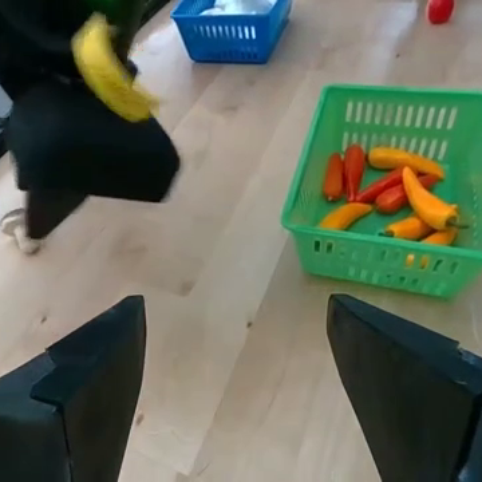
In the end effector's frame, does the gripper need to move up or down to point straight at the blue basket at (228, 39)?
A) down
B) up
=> B
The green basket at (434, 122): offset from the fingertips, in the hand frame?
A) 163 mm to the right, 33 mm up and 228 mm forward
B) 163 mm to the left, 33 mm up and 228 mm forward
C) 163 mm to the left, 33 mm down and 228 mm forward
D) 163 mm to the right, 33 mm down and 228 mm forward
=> A
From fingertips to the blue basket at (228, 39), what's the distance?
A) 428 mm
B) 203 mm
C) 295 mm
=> A
